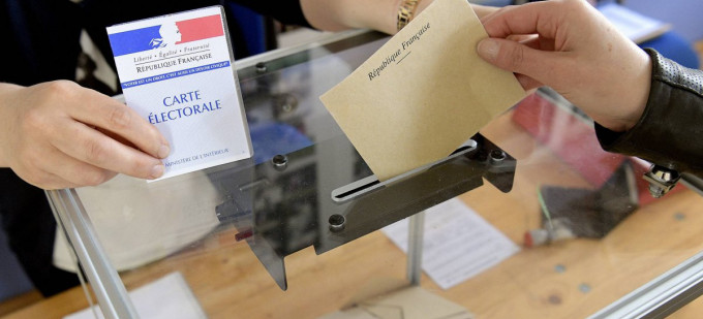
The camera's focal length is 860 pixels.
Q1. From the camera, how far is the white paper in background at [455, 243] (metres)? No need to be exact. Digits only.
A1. 1.4

